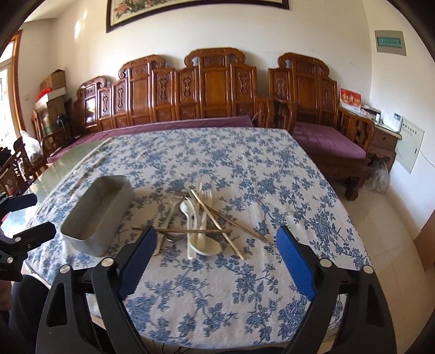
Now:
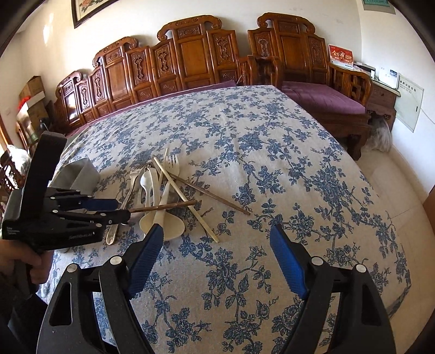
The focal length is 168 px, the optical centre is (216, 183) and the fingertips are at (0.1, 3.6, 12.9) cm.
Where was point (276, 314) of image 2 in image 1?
[281, 308]
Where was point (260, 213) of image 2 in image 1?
[272, 242]
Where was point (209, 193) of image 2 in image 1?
[237, 224]
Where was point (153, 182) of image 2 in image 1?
[195, 211]
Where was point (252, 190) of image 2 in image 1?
[267, 225]
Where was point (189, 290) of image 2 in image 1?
[223, 290]
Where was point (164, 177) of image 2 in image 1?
[201, 207]
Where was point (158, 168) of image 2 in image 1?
[195, 199]
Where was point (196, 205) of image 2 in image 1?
[228, 232]
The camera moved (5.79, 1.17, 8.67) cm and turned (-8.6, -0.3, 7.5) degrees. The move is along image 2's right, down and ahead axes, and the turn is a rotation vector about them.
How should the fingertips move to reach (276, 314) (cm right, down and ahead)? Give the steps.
Match in image 1: (281, 308)
Lens distortion: too large to triangulate
Depth ≈ 11.8 cm
Right of the camera ≈ 5.9 cm
Down from the camera ≈ 12.7 cm
From the fingertips = (right, down, depth) − fingertips = (5.9, 12.7, 11.8) − (0.1, 3.6, 12.9) = (5.8, 9.1, -1.1) cm
If I closed now, would that point be between the fingertips? no
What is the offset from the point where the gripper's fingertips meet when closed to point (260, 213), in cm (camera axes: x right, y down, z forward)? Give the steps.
Match in image 1: (272, 242)
Lens distortion: too large to triangulate
Depth ≈ 20.4 cm
Right of the camera ≈ 5.6 cm
Down from the camera ≈ 3.7 cm
From the fingertips = (right, down, depth) − fingertips = (5.6, 3.7, 20.4) − (0.1, 3.6, 12.9) = (5.5, 0.1, 7.5) cm
If I closed now, would that point be between the fingertips? no
